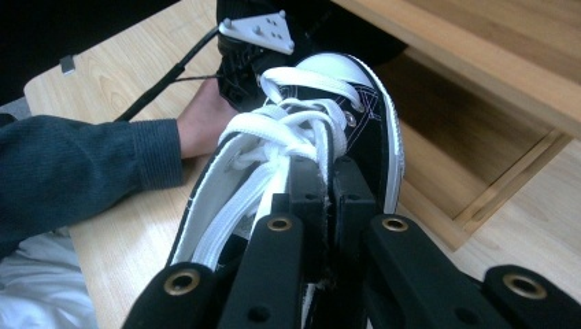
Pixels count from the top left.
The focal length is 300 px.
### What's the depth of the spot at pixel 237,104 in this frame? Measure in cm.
Approx. 30.9 centimetres

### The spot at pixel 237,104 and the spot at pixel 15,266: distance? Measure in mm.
Approx. 356 millimetres

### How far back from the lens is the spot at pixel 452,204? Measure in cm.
Approx. 30.4 centimetres

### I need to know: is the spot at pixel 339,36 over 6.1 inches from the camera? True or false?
True

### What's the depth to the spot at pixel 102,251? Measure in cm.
Approx. 33.6 centimetres

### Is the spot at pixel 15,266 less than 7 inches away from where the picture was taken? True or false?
False

